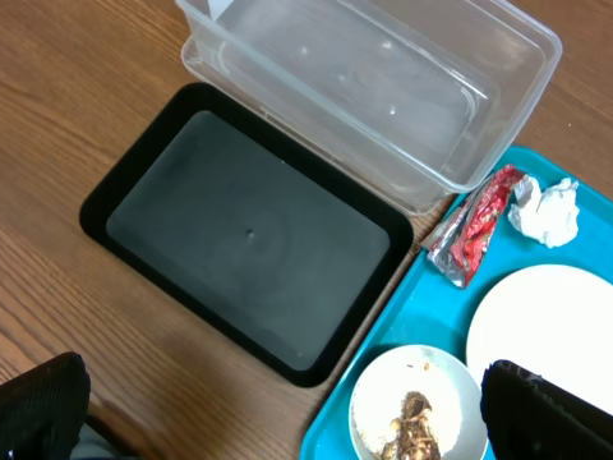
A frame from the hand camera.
Find the distance between the surface at (157, 81) and the camera.
Options: 0.437 m | 0.808 m
=> 0.437 m
Depth estimate for the surface at (304, 412), please.
Options: 0.226 m | 0.381 m
=> 0.381 m
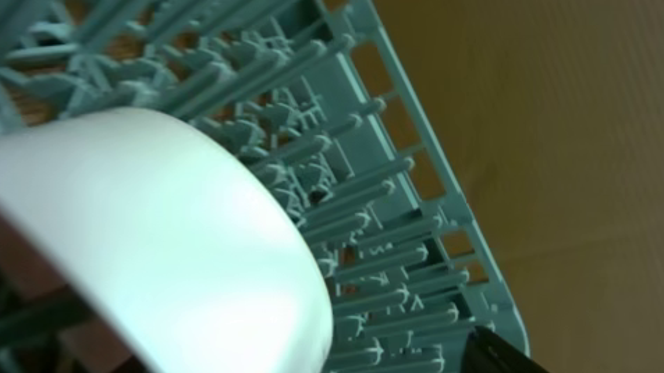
Find the distance between the surface at (500, 320) and the camera.
Options: 1.151 m | 0.258 m | 0.424 m | 0.699 m
=> 0.424 m
Depth estimate for the surface at (544, 297), please.
Options: 0.523 m | 0.296 m
=> 0.523 m
